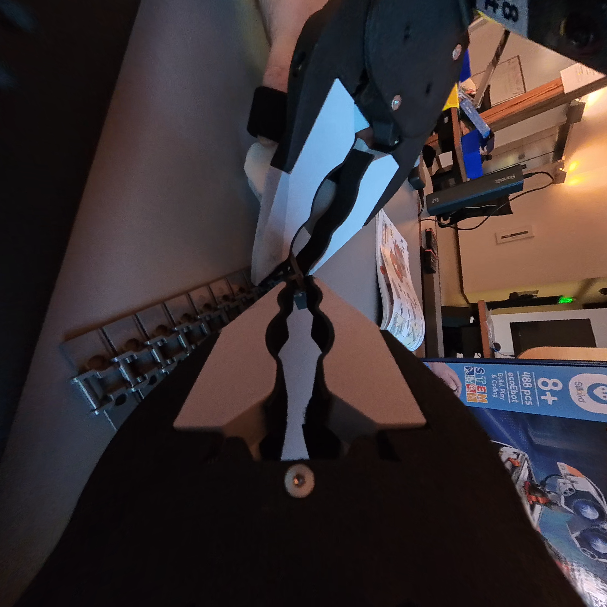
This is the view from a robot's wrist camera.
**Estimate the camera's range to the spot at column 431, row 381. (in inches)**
3.0 in.

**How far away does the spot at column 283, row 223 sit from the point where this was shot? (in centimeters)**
Maybe 12.9 cm.

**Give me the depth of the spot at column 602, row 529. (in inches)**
Roughly 10.0 in from the viewpoint.

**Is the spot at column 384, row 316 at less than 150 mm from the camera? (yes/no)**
No

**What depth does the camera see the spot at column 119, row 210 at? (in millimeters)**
That's 105 mm.

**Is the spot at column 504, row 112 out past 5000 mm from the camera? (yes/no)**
No

